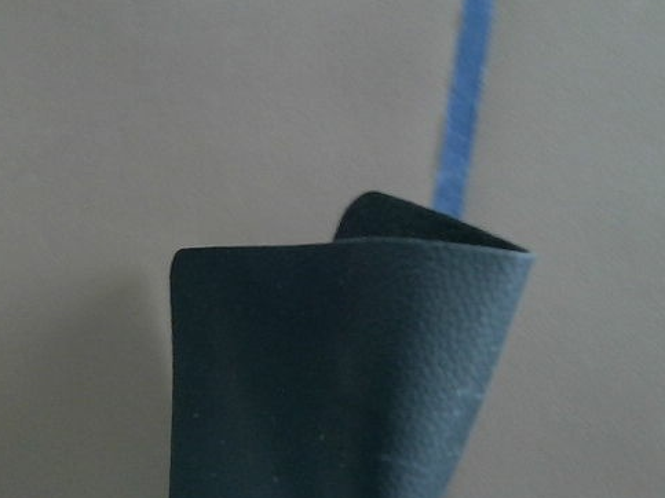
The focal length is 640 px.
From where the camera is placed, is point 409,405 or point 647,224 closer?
point 409,405

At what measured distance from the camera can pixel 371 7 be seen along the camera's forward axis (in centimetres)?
21.6

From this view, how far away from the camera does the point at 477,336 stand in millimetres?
147

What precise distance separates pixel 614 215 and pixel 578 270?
0.066ft

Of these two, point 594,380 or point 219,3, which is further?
point 219,3

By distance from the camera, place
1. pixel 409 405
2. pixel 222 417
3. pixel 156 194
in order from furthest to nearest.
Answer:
pixel 156 194 → pixel 222 417 → pixel 409 405

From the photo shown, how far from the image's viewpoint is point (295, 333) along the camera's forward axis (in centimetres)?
15.9

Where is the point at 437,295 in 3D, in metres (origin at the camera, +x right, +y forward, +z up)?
(0.023, 0.145, -0.010)

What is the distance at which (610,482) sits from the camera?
197 millimetres

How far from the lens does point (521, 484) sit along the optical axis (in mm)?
201

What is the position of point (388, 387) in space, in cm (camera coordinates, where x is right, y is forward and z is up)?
(1.3, 14.2, -3.1)

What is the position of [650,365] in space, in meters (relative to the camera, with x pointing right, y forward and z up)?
(0.097, 0.198, -0.036)

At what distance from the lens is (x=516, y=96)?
0.691ft

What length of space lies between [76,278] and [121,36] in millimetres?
91

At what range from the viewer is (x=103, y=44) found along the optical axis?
0.768 feet

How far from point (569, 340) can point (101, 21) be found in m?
0.199

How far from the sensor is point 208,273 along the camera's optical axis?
0.184m

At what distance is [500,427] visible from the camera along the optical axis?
20.4 cm

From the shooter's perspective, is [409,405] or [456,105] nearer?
[409,405]

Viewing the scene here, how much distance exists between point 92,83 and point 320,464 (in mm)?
164

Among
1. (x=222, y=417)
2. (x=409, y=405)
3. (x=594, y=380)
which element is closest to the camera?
(x=409, y=405)

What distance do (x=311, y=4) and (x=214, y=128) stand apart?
54 millimetres

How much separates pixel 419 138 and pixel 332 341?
86mm
